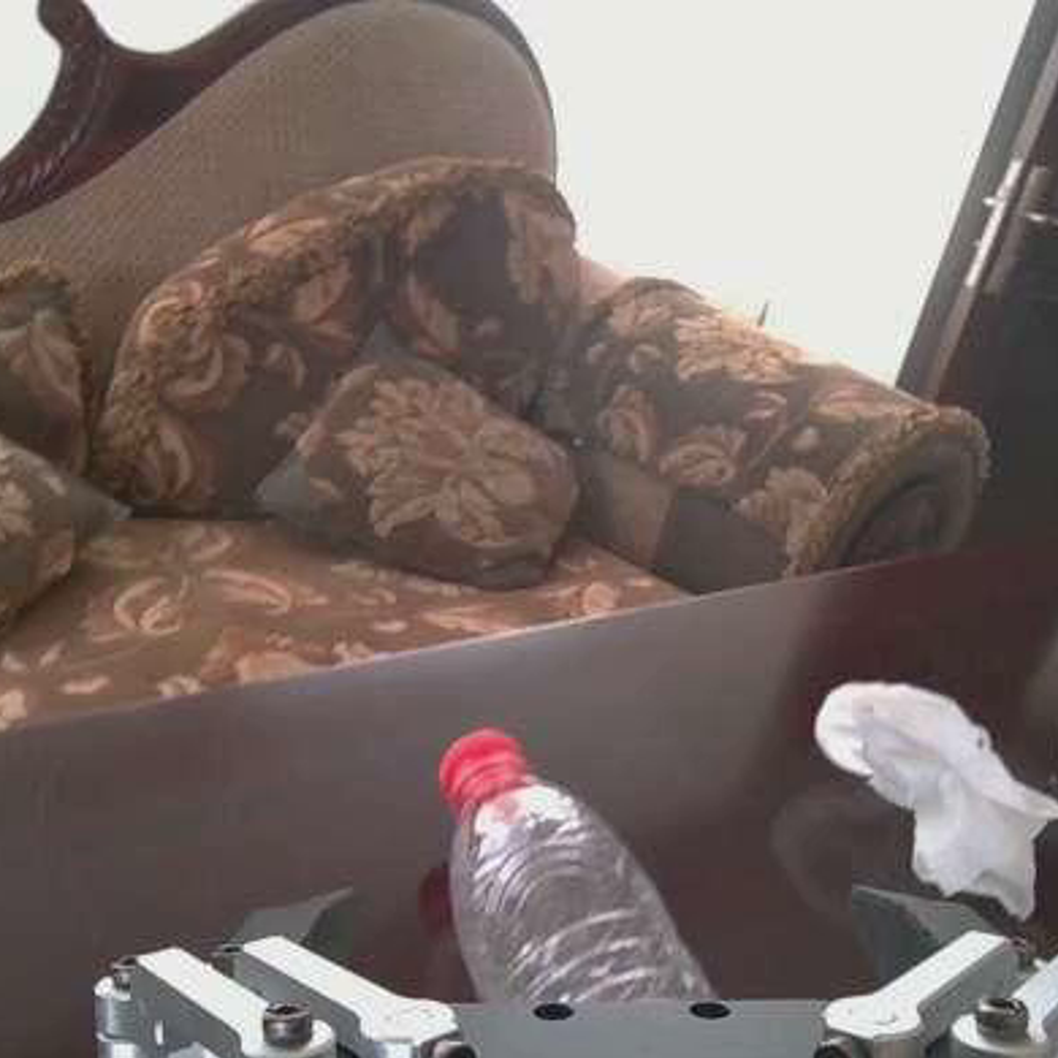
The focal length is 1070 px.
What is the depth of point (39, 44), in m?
1.332
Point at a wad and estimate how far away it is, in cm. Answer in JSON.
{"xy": [926, 777], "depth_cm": 45.3}
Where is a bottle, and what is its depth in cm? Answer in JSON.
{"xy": [554, 902], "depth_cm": 30.9}
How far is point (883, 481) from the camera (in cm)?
133.0
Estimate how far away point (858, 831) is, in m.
0.458
